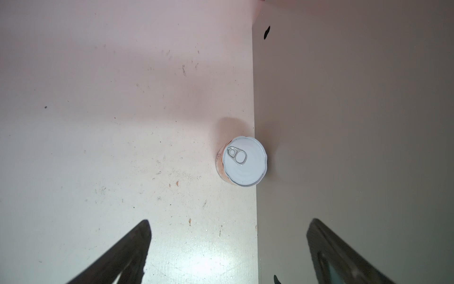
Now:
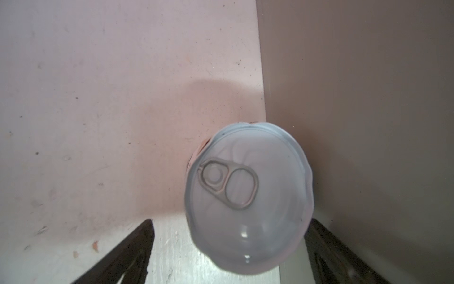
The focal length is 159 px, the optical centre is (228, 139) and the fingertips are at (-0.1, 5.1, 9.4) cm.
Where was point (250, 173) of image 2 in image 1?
[244, 152]
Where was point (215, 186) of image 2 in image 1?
[232, 155]
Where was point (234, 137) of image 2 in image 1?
[239, 140]
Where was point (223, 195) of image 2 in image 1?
[234, 159]
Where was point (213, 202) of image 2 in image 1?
[231, 160]
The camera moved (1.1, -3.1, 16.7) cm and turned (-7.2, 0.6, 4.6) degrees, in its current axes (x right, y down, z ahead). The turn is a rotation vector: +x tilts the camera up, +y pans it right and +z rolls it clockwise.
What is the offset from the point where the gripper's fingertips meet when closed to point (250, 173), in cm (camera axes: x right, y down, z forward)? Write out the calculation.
Match in image 1: (244, 152)
Lens distortion: small
Corrected for the turn = (244, 152) rotated by (7.2, -0.6, -4.6) degrees = (242, 131)
Parallax in y = 131 − 173 = -42 px
Pixels from centre = 131 − 139 = -8 px
Depth = (focal length × move down − pixels from centre × move ahead) ÷ parallax = (159 × (-3.1) − (-8) × 16.7) ÷ (-42) = (-492.9 − (-133.6)) ÷ (-42) = -359.3 ÷ (-42) = 8.6 cm
Right of the camera = (x − centre x) × depth ÷ focal length = (250 − 228) × 8.6 ÷ 159 = 1.2 cm
Down from the camera = (y − centre y) × depth ÷ focal length = (173 − 139) × 8.6 ÷ 159 = 1.8 cm
Offset = (right, down, depth) − fingertips = (1.2, 1.8, 8.6) − (-0.1, 5.1, 9.4) = (1.3, -3.3, -0.8) cm
Would closing now pinch that exact spot? no
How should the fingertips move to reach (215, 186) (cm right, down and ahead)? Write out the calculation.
Match in image 1: (232, 155)
Lens distortion: small
Corrected for the turn = (232, 155) rotated by (7.2, -0.6, -4.6) degrees = (231, 135)
Parallax in y = 135 − 186 = -51 px
Pixels from centre = 135 − 139 = -4 px
Depth = (focal length × move down − pixels from centre × move ahead) ÷ parallax = (159 × (-3.1) − (-4) × 16.7) ÷ (-51) = (-492.9 − (-66.8)) ÷ (-51) = -426.1 ÷ (-51) = 8.4 cm
Right of the camera ≈ -0.7 cm
Down from the camera ≈ 2.3 cm
Offset = (right, down, depth) − fingertips = (-0.7, 2.3, 8.4) − (-0.1, 5.1, 9.4) = (-0.6, -2.8, -1.0) cm
Would closing now pinch that exact spot? no
